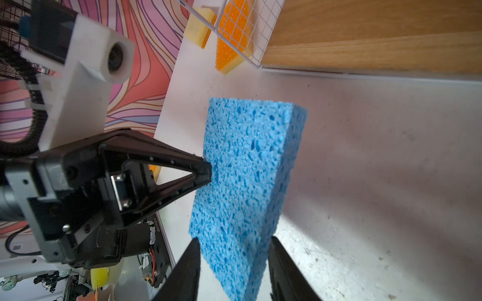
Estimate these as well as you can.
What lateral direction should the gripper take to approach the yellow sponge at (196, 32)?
Left.
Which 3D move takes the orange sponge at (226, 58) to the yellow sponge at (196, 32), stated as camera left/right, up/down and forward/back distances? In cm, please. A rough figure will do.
7 centimetres to the left, then 12 centimetres up, then 12 centimetres forward.
